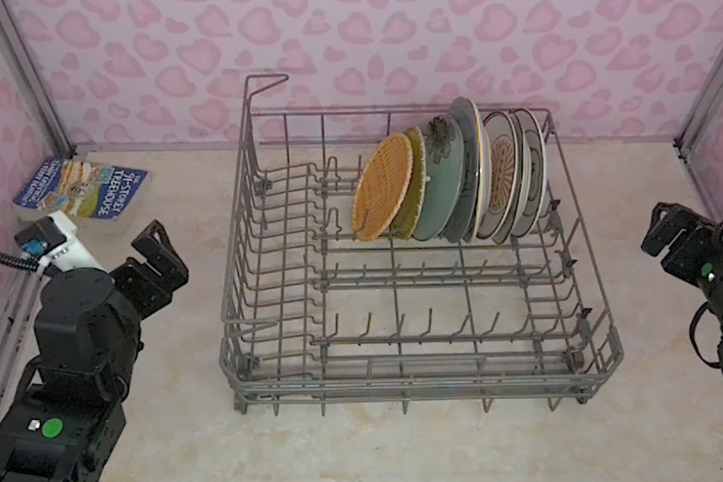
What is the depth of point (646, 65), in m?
1.138
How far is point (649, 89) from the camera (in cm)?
117.5
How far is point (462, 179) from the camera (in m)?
0.919
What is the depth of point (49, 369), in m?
0.534
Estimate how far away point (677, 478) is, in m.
0.836
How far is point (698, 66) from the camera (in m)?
1.142
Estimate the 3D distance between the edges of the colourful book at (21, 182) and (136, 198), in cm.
20.6
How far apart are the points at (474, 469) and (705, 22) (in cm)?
80.2
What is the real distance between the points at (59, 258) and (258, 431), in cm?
40.7
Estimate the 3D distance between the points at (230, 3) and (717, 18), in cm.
78.9
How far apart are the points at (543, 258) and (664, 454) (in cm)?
31.4
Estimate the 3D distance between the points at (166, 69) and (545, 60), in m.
0.657
